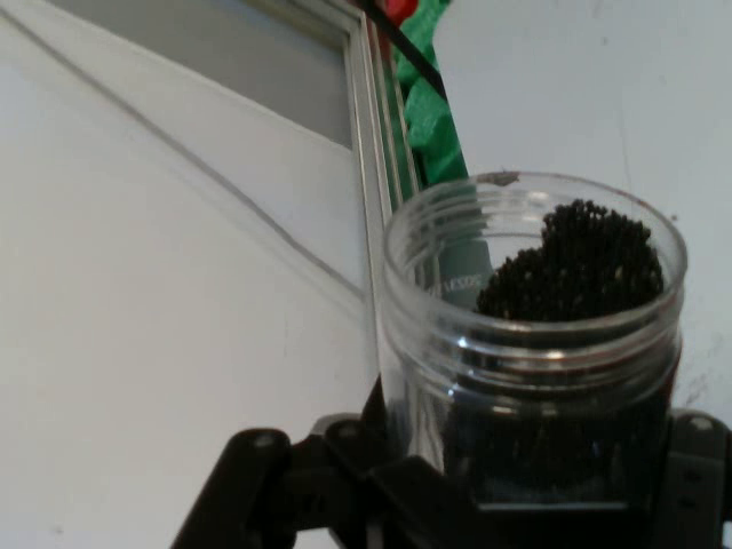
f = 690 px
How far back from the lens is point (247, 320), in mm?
It's about 665 mm away.
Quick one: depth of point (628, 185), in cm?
Somewhere near 47 cm.
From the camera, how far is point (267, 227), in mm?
Around 759 mm.
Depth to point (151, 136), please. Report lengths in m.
Estimated at 0.74 m.
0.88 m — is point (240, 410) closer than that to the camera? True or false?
True
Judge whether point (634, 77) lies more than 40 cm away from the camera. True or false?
True
